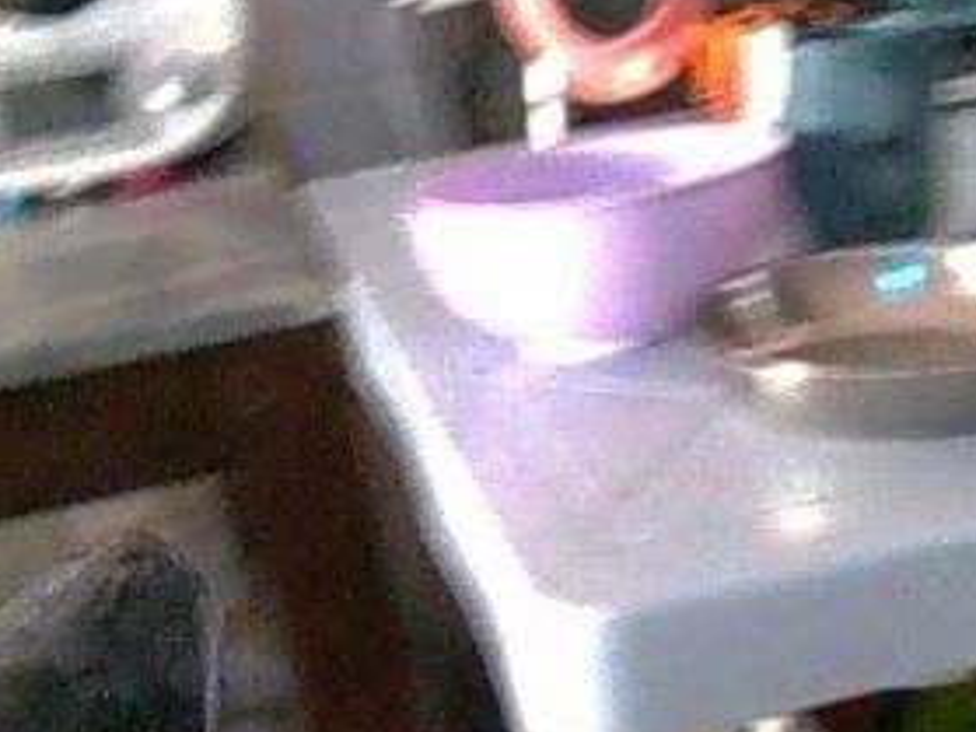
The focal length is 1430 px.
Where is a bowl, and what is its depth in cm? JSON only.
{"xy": [582, 246], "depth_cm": 48.0}
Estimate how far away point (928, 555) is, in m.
0.35
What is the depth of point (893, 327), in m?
0.49
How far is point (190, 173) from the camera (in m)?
1.01
